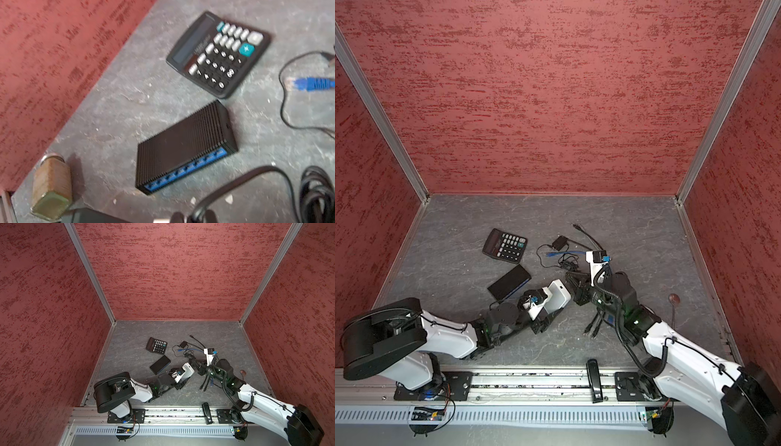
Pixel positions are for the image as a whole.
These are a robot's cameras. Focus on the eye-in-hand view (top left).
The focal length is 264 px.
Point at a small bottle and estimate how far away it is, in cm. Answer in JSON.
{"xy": [50, 188], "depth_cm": 42.6}
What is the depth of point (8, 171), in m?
0.646
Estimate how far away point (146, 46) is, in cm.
64.4
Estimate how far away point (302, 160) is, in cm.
26.7
